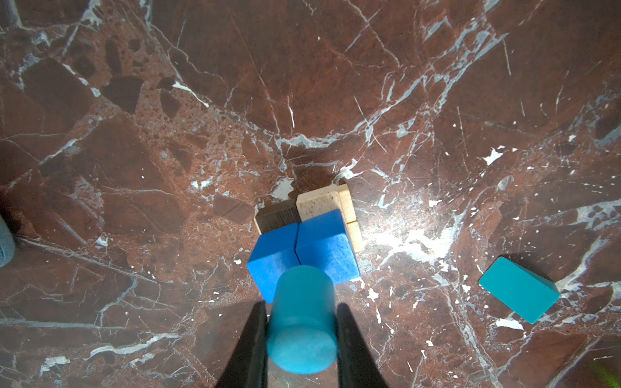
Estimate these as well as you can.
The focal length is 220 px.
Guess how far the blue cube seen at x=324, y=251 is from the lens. 122 mm
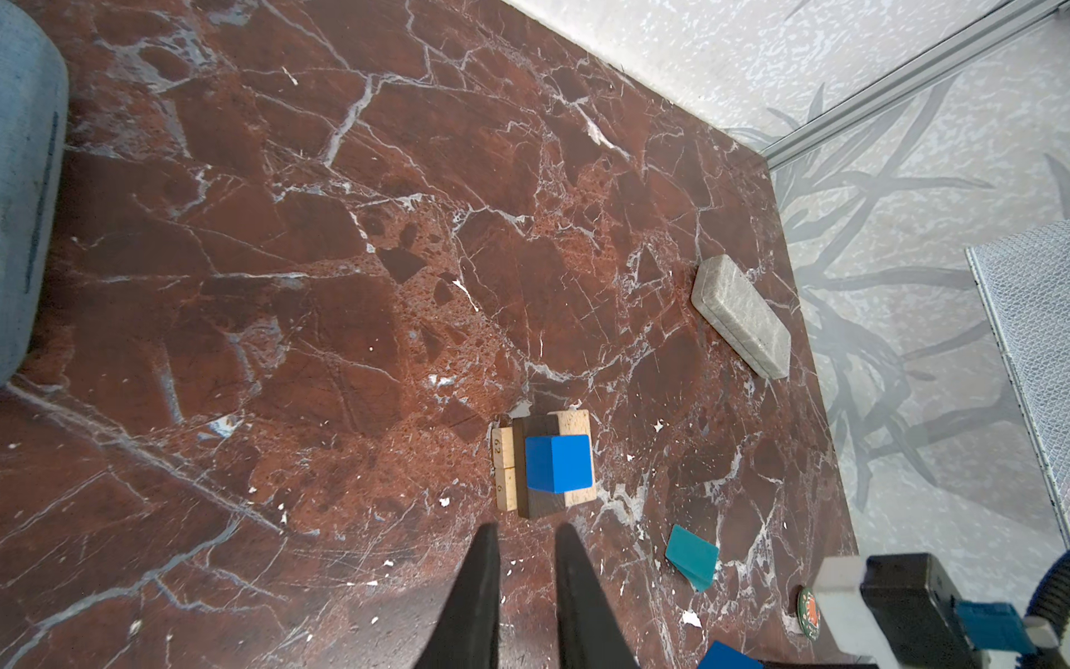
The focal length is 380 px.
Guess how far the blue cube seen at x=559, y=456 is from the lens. 222 mm
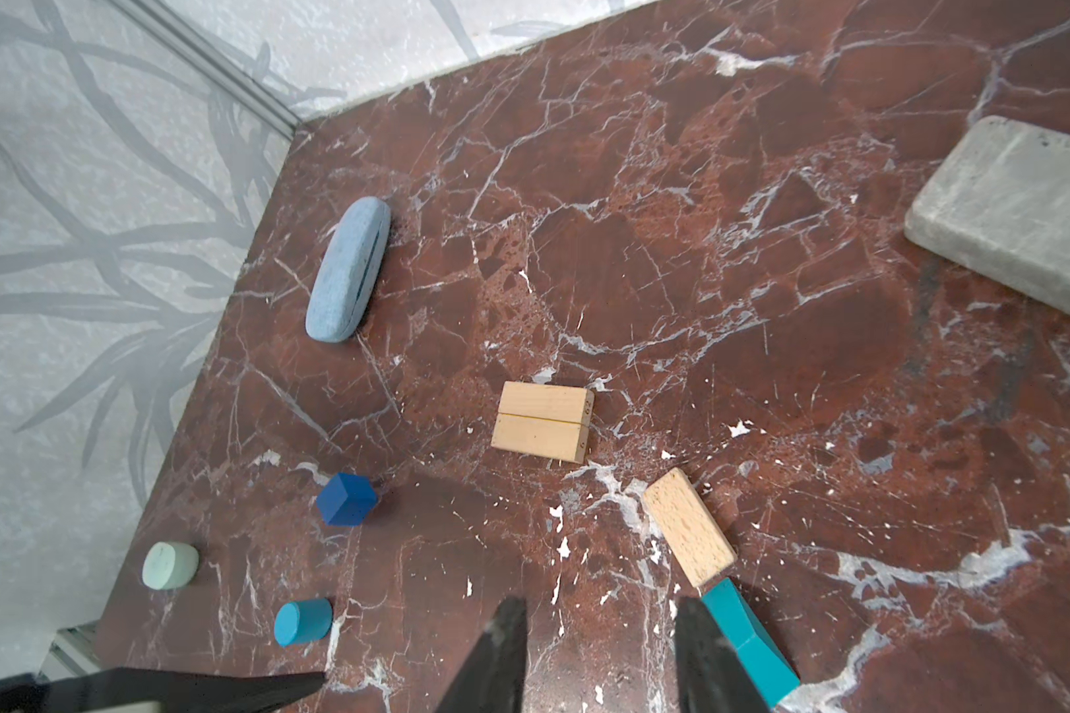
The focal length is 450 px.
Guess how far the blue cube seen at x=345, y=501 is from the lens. 373 mm
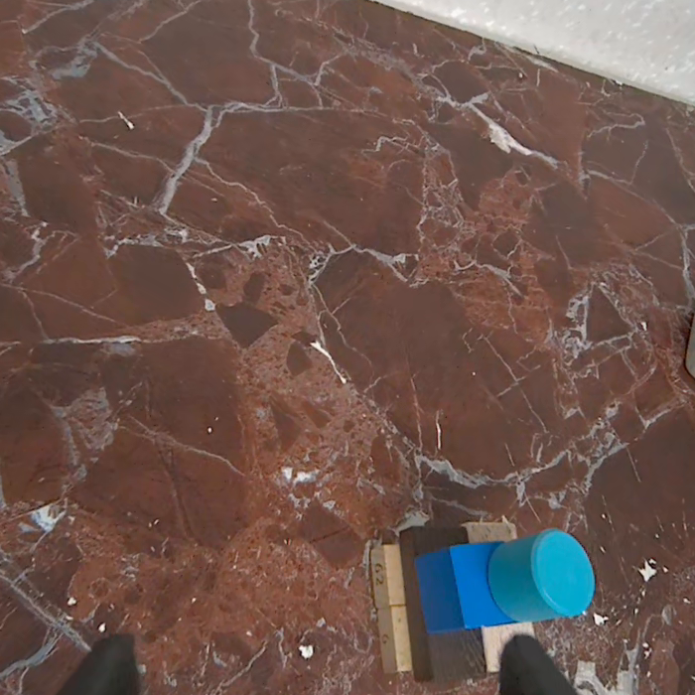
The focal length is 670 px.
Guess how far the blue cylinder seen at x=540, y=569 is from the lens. 255 mm
